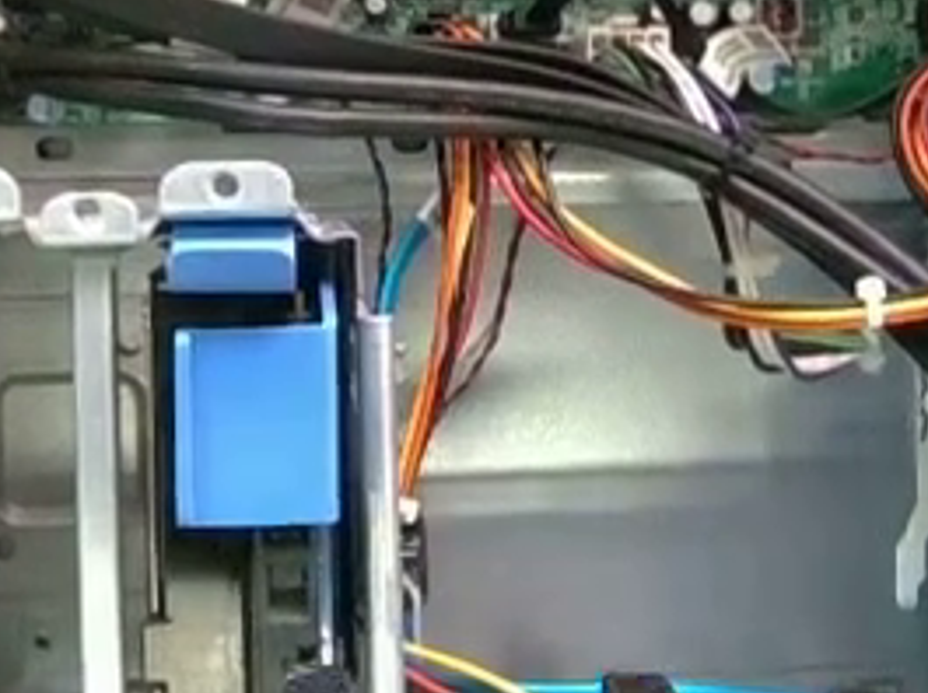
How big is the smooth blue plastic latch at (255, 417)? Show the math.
Physical size: about 2.6 cm
Edge pixels: (255, 327), (255, 526)
Apparent size = 526 - 327 = 199 px
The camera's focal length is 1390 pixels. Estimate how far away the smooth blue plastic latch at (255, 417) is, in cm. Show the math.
Depth = focal length * physical size / apparent size = 1390 * 2.6 / 199 = 18.2 cm
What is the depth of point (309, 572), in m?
0.187
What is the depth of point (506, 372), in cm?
34.3
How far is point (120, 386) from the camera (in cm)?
18.7
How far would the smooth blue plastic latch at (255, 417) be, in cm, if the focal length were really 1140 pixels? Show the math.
Depth = focal length * physical size / apparent size = 1140 * 2.6 / 199 = 14.9 cm
